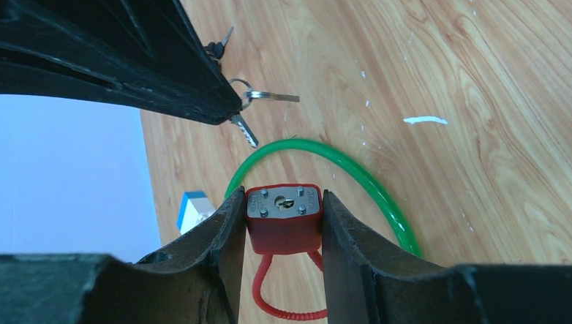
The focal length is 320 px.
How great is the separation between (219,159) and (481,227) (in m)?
0.35

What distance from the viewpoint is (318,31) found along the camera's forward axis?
1.043 ft

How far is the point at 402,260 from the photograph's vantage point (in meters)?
0.07

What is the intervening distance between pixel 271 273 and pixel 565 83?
0.32m

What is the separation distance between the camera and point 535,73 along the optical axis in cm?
18.2

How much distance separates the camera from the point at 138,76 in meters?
0.11

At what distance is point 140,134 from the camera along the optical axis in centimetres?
77.1

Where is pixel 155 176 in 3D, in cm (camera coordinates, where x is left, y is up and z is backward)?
(28.4, -3.2, -68.9)

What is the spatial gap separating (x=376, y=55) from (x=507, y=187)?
0.14m

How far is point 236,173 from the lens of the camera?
0.42 meters

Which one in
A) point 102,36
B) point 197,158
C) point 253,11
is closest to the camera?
point 102,36

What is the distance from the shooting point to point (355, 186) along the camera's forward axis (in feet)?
0.93

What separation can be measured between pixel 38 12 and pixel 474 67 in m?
0.23

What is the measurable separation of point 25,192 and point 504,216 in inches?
28.84

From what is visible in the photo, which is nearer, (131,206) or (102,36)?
(102,36)

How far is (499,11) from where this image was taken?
7.73 inches

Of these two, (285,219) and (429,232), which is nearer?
(285,219)

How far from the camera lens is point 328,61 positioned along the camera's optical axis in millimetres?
308

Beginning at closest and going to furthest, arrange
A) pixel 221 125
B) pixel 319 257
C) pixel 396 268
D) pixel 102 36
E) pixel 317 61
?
pixel 396 268, pixel 102 36, pixel 319 257, pixel 317 61, pixel 221 125

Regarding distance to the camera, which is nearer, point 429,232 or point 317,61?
point 429,232

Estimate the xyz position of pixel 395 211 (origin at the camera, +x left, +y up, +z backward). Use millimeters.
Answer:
(-85, -39, -245)

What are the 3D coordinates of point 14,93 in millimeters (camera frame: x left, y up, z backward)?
(96, 24, -112)

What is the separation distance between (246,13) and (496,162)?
1.148 ft
